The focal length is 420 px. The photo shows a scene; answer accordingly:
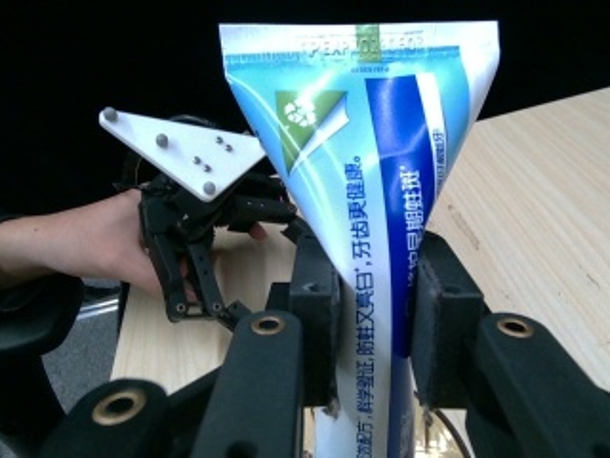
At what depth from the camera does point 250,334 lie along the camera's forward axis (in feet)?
0.22

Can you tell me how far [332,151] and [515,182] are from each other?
32.9 centimetres

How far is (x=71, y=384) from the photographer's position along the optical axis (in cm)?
111.5

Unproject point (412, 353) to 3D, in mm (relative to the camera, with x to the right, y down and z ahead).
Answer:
(23, 26, 87)

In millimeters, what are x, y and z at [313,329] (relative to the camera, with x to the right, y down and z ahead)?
(2, 19, 77)

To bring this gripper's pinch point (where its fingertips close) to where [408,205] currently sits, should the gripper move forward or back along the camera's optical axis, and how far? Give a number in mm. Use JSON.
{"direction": "back", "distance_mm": 27}

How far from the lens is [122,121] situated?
21.8 cm

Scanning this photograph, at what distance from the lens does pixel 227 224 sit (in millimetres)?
301

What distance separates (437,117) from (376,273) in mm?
35

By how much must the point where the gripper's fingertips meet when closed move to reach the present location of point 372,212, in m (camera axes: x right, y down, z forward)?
(-0.001, -0.010, -0.027)

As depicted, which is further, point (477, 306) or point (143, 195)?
point (143, 195)

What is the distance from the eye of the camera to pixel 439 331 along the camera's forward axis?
7.4 cm

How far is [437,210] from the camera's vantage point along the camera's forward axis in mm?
354

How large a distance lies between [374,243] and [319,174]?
0.02m

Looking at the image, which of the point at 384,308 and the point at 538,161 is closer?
the point at 384,308

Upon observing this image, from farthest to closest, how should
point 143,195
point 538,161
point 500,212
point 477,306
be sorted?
1. point 538,161
2. point 500,212
3. point 143,195
4. point 477,306

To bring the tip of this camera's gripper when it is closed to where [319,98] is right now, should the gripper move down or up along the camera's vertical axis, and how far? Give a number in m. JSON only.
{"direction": "up", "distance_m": 0.033}

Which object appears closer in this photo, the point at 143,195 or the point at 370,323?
the point at 370,323

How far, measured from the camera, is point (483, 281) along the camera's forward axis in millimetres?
292

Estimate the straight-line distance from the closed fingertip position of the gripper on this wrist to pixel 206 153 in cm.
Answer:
15.1

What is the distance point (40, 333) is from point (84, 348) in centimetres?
100.5

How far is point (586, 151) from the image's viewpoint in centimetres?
36.6

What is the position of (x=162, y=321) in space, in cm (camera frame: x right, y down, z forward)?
(-11.1, 7.3, 33.3)

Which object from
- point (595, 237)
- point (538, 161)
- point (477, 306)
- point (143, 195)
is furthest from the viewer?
point (538, 161)

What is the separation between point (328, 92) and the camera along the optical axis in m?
0.09

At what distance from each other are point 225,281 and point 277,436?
30.7 cm

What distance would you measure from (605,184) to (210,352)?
13.54 inches
